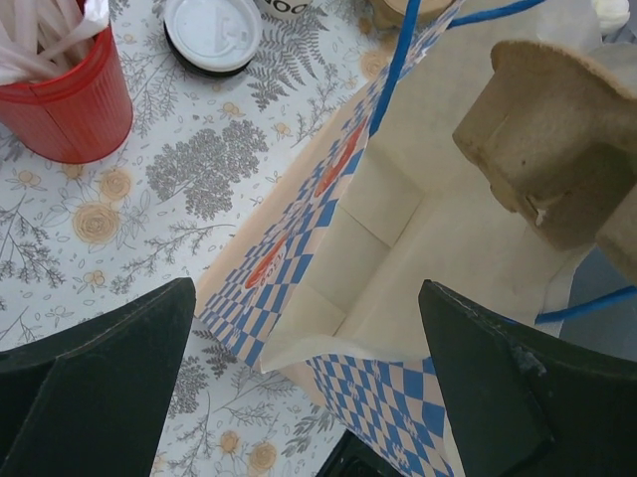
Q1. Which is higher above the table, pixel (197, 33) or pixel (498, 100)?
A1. pixel (498, 100)

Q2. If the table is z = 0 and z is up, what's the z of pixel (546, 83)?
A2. 30.4 cm

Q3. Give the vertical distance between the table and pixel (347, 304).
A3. 0.0 cm

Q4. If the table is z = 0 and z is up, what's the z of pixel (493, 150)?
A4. 28.2 cm

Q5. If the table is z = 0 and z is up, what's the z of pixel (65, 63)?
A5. 10.9 cm

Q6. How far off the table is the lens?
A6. 40.8 cm

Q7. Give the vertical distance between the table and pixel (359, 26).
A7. 0.0 cm

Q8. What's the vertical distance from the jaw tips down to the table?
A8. 26.6 cm

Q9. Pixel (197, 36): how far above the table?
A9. 3.1 cm

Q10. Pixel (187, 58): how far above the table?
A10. 3.5 cm

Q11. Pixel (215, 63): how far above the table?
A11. 3.4 cm

